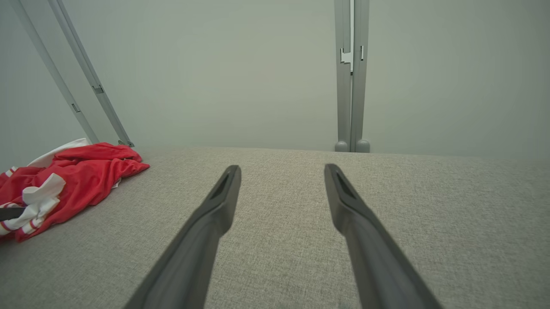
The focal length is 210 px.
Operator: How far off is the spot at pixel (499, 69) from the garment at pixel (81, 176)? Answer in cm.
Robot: 82.3 cm.
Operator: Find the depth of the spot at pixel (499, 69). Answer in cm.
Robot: 43.4 cm.
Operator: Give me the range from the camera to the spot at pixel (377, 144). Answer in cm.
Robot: 61.5 cm.
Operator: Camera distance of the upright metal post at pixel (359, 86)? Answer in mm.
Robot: 554 mm.
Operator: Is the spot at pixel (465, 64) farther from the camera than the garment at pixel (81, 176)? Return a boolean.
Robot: True
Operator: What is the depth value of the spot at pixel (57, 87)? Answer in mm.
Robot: 701 mm.
